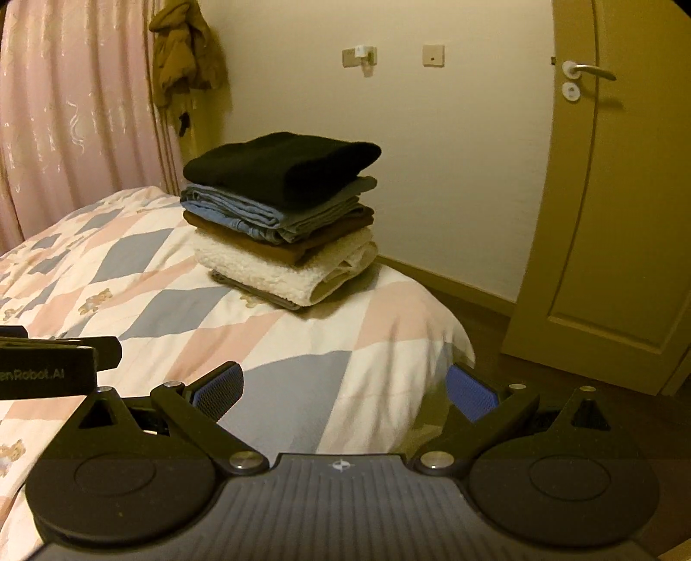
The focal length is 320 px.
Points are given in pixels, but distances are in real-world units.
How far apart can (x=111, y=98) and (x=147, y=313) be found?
182.4 cm

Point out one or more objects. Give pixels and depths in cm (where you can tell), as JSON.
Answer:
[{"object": "metal handle", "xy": [587, 70]}, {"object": "olive garment", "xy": [185, 52], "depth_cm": 122.2}, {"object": "dark floor", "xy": [540, 370], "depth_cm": 104.5}]

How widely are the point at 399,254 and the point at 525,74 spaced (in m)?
1.035

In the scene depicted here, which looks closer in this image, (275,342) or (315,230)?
(275,342)

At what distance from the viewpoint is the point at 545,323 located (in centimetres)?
102.1

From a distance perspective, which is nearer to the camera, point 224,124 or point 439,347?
point 439,347

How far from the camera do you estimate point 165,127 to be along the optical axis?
1.601 metres

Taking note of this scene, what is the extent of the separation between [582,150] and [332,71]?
1117 mm

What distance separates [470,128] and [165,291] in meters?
1.171

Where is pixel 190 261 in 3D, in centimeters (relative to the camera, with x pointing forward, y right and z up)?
(56.5, -29.4, 6.3)

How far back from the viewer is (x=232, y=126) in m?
1.793

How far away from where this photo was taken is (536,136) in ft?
3.064

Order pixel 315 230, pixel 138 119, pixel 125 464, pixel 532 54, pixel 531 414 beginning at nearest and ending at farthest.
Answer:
1. pixel 125 464
2. pixel 531 414
3. pixel 315 230
4. pixel 532 54
5. pixel 138 119

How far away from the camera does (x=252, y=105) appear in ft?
5.293

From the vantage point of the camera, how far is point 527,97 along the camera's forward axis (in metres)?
0.876

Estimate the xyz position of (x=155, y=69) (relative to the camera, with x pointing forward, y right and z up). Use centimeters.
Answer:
(125.1, -106.6, 127.1)

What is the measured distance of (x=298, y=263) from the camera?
41.2 cm

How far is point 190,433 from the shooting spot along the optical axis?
0.207 ft
